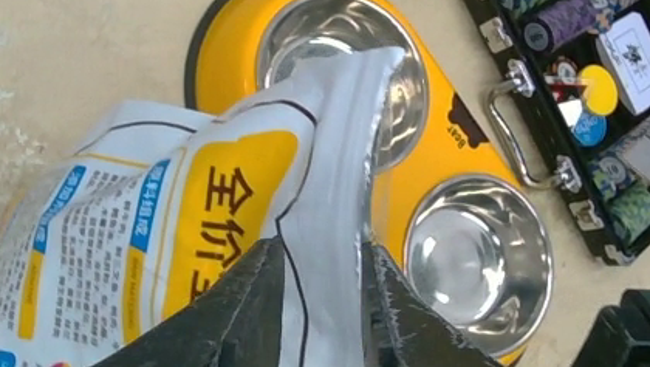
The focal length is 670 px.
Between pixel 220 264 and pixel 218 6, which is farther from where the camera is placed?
pixel 218 6

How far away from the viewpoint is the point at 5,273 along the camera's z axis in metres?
0.285

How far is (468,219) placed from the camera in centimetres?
53.7

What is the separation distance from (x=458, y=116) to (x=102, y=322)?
35.0cm

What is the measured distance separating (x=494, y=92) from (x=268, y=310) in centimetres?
47.3

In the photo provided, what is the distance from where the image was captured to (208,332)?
95mm

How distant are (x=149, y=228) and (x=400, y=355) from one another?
0.165 meters

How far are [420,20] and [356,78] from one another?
0.397m

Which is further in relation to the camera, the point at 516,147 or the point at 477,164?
the point at 516,147

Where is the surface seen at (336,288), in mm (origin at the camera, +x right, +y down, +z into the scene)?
(4, 30, 192)

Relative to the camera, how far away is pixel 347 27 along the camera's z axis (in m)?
0.508

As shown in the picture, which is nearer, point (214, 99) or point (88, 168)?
point (88, 168)

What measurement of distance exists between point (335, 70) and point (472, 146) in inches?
13.25

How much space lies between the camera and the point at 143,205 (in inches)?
9.50

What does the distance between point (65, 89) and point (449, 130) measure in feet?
0.914

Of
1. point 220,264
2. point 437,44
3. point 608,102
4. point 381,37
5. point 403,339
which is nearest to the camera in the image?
point 403,339

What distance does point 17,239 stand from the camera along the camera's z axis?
293 mm

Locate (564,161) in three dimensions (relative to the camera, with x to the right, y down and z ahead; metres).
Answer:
(0.213, -0.020, 0.580)

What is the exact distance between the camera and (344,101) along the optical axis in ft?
0.658

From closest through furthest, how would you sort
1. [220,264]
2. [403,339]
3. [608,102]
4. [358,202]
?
[403,339]
[358,202]
[220,264]
[608,102]

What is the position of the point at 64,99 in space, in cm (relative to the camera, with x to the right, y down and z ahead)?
(-17.0, -5.5, 44.0)

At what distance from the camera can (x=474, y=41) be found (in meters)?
0.596

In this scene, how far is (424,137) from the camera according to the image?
505 millimetres
